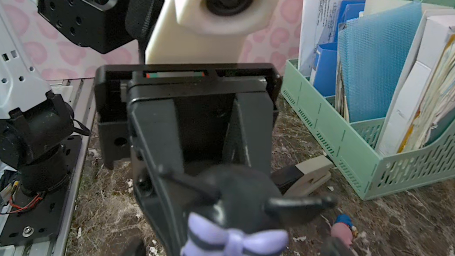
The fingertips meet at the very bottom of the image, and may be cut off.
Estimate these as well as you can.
- the mint organizer located at column 378, row 176 depth value: 46.8cm.
- the mint organizer located at column 378, row 176 lateral displacement from the jaws: Right: 22.7cm.
- gripper move toward the bow located at column 215, row 245: Left: 0.6cm, then up: 1.3cm, then back: 0.7cm.
